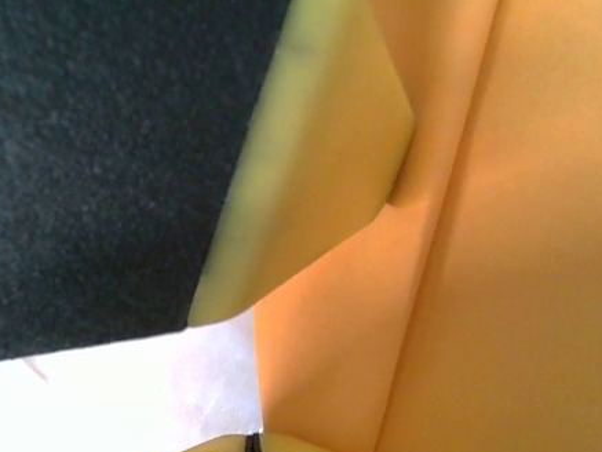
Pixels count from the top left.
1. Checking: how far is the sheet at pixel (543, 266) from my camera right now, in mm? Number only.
72
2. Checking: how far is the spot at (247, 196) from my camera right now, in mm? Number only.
49
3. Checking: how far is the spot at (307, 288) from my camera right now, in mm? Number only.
88
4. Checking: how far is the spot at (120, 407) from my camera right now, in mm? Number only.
113
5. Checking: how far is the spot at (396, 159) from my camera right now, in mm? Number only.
77
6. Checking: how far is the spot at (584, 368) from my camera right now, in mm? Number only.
69
